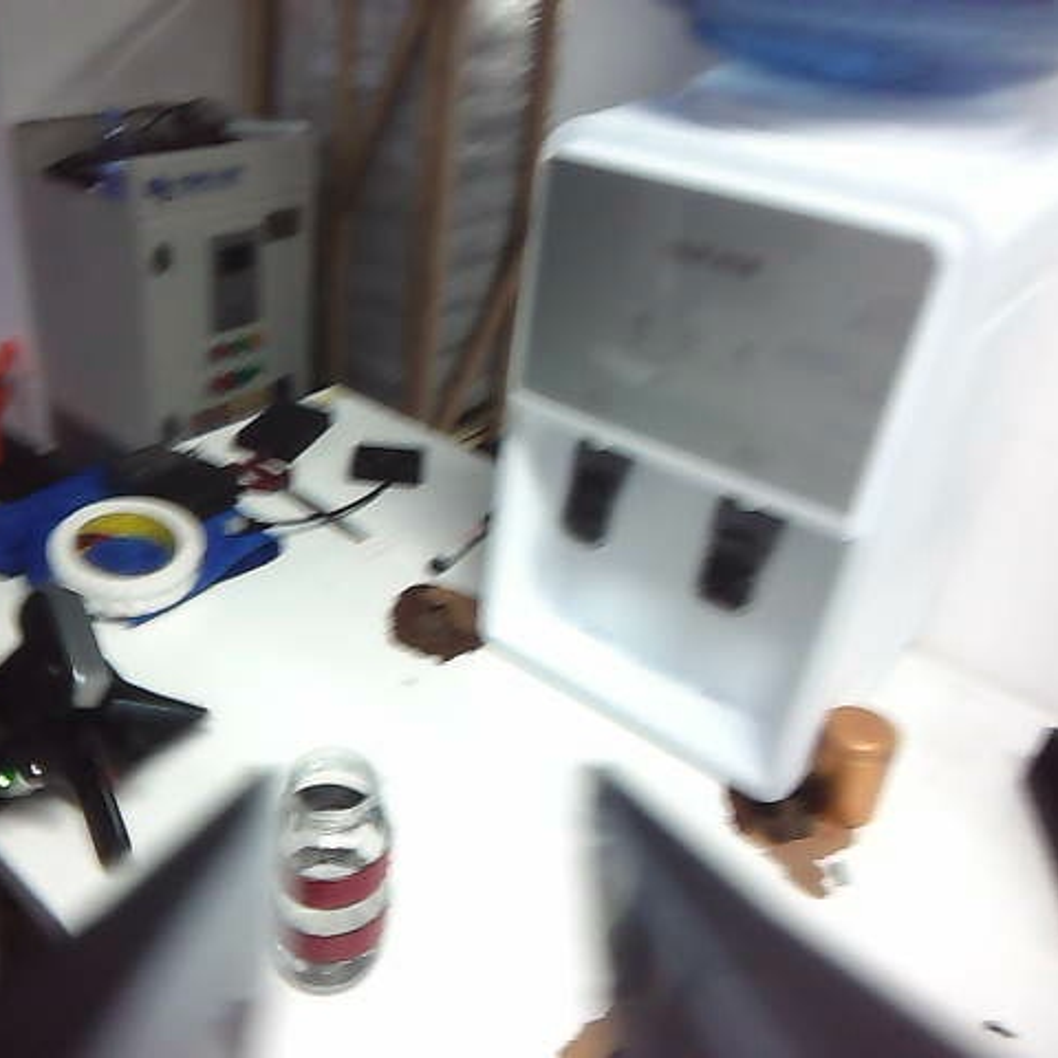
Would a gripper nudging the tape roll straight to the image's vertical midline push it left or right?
Right.
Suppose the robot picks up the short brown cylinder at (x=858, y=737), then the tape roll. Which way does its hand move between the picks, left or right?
Left.
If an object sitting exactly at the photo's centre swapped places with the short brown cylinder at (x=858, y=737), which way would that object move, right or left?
Right.
